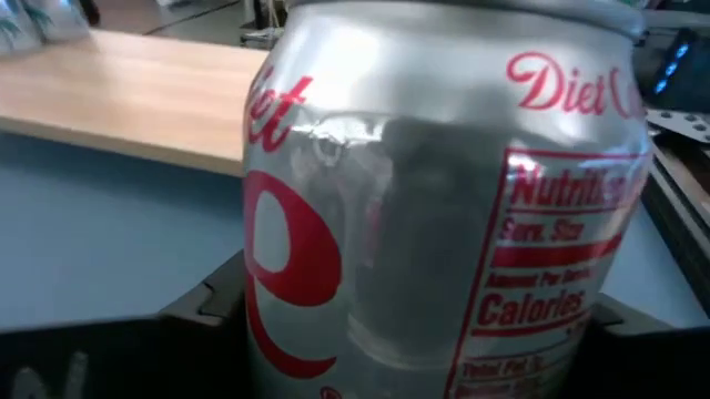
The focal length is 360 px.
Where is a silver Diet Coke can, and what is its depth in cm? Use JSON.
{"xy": [445, 211], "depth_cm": 5.0}
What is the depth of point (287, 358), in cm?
6.2
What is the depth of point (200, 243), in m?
0.214
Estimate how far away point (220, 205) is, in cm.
24.5
